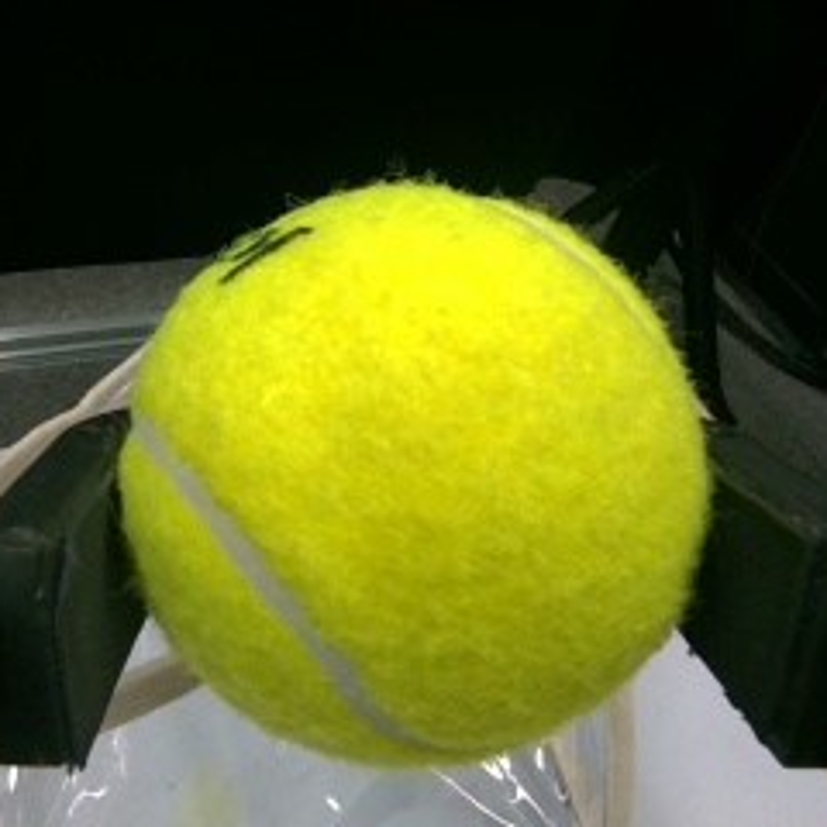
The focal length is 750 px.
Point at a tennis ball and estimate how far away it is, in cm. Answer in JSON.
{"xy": [411, 473], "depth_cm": 6.5}
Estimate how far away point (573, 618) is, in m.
0.069
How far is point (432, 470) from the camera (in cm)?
6.5
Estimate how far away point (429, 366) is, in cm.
6.6
